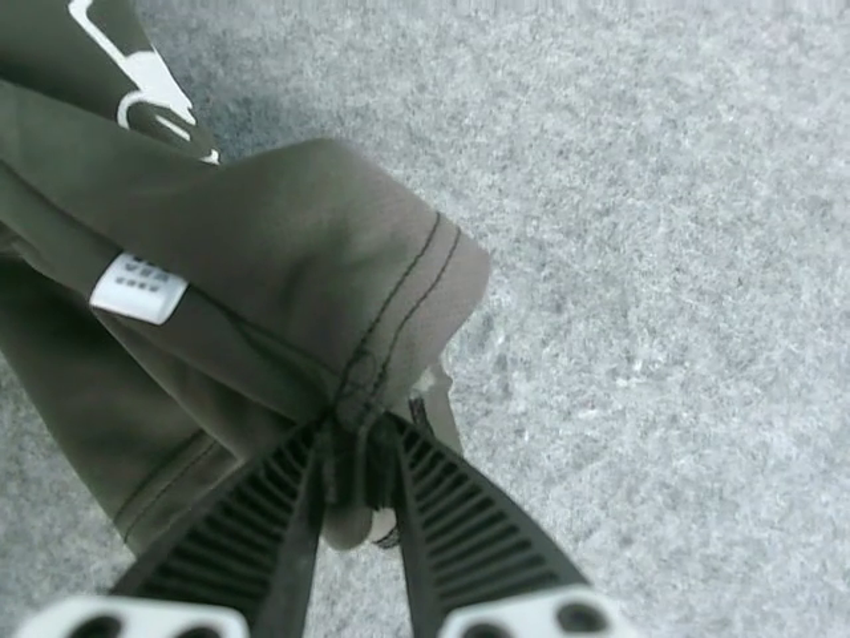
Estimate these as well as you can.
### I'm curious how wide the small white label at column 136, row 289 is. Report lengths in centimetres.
The width of the small white label at column 136, row 289 is 1.3cm.

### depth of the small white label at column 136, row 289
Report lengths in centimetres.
The z-distance from the camera to the small white label at column 136, row 289 is 13.8cm.

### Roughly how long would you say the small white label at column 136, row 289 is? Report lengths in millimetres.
The overall length of the small white label at column 136, row 289 works out to 19mm.

